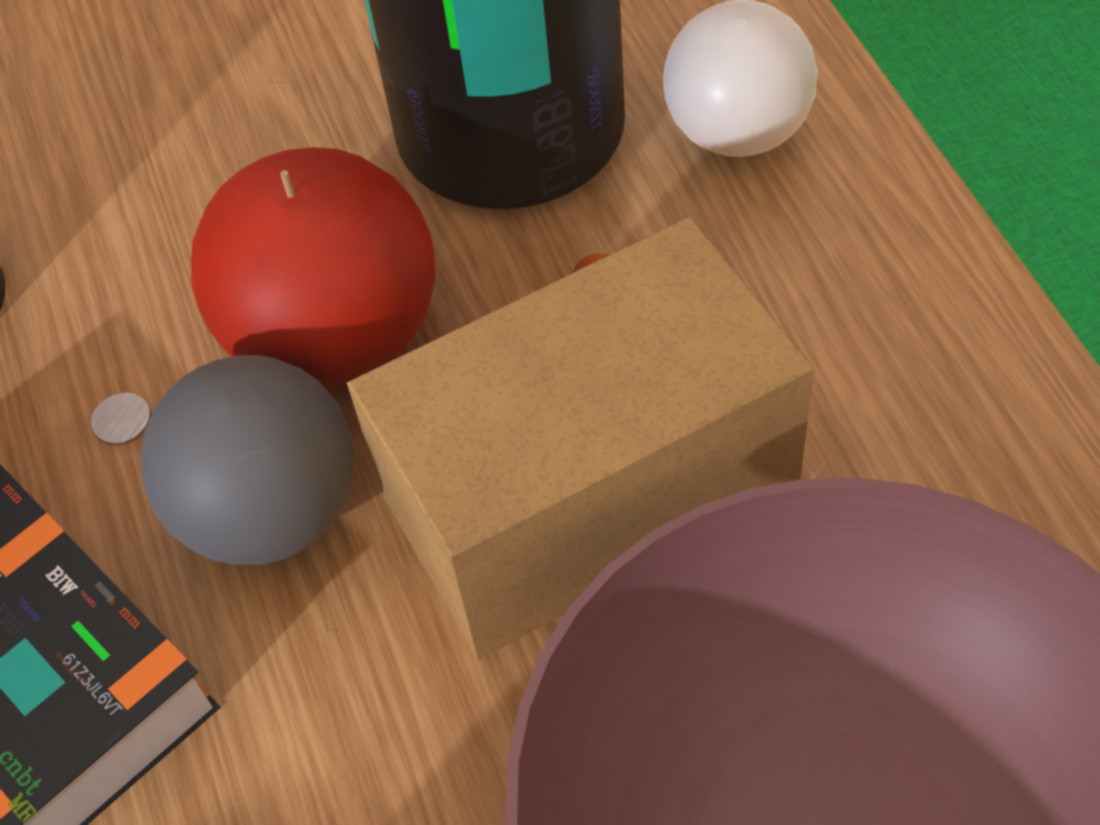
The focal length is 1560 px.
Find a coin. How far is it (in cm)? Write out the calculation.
Location: (120, 419)
Endpoints: (93, 432), (147, 405)
Apparent span = sqrt((147 - 93)^2 + (432 - 405)^2) = 60 px
True span ≈ 2.1 cm
Distance from the camera = focal length * true span / apparent span = 1560 * 2.1 / 60 = 54.6 cm
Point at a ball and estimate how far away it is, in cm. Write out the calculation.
Location: (247, 460)
Endpoints: (141, 459), (353, 459)
Apparent span = 353 - 141 = 212 px
True span ≈ 6.4 cm
Distance from the camera = focal length * true span / apparent span = 1560 * 6.4 / 212 = 47.1 cm
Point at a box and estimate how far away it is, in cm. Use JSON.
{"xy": [581, 426], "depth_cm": 45.1}
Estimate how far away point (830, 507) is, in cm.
45.2
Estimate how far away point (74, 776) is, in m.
0.448
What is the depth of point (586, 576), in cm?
48.3
